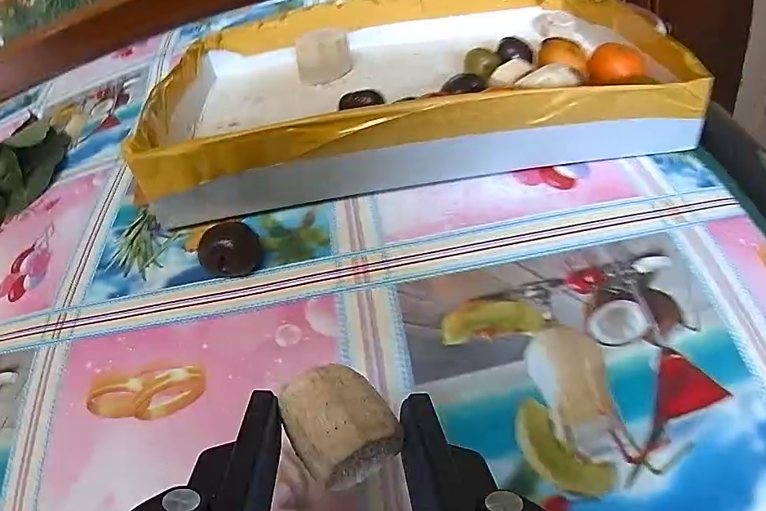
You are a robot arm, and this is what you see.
### Does the beige chunk at (340, 424) lie closer to the camera than the dark round fruit at (227, 247), or farther from it?
Closer

### Is a gripper opening of 70 millimetres too small to fit around the dark round fruit at (227, 247)? Answer yes or no.
No

### Toward the yellow-rimmed box at (322, 155): does the beige chunk at (340, 424) go closer to the camera or farther from the camera?
Farther

### The dark round fruit at (227, 247) doesn't move. Which direction in the frame, up or down, does the yellow-rimmed box at (322, 155) have to travel to reach it?
Down

### To head to the beige chunk at (340, 424), should the dark round fruit at (227, 247) move down or up in the image?
Down

### answer left or right: which way must the dark round fruit at (227, 247) move to be horizontally centred in the image?
Right

